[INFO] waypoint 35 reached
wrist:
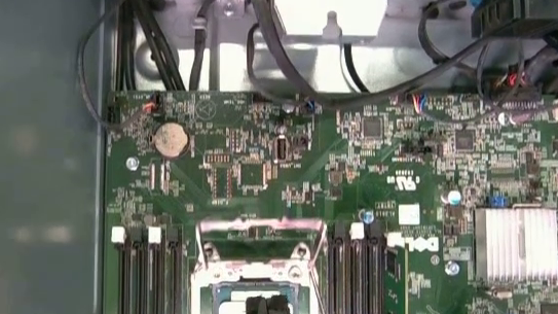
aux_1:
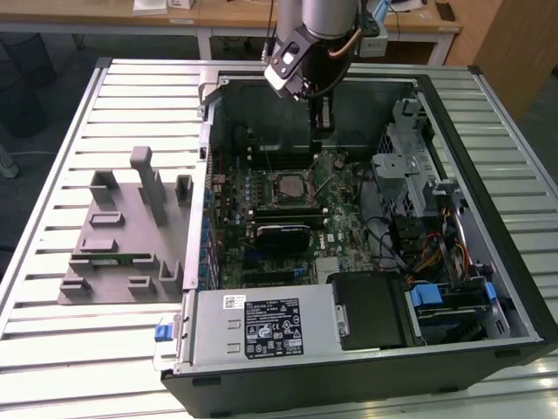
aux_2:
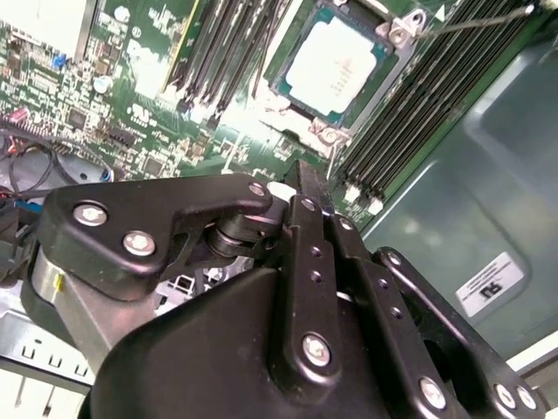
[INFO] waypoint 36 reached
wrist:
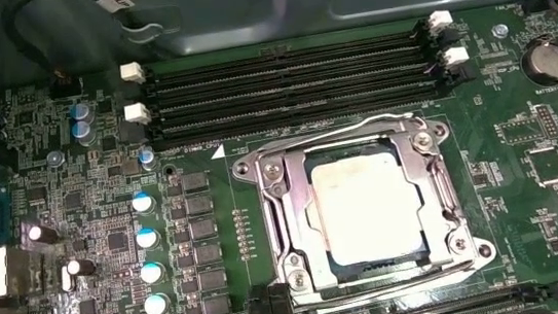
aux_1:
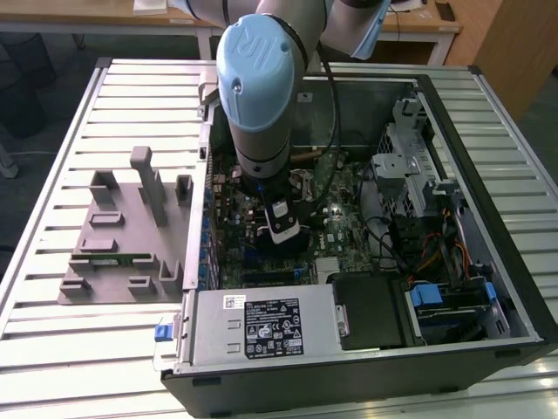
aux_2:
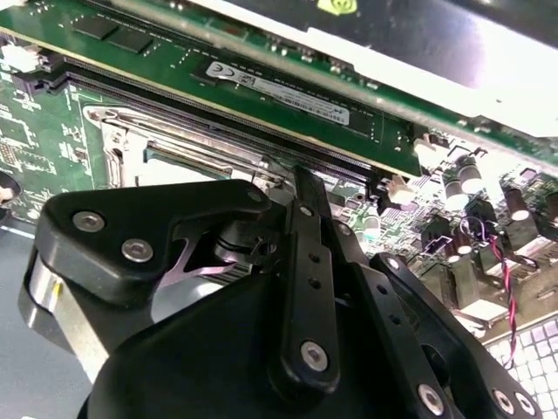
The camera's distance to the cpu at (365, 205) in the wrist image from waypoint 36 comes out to 17.1 centimetres.
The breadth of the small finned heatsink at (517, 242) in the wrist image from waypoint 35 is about 4.8 centimetres.
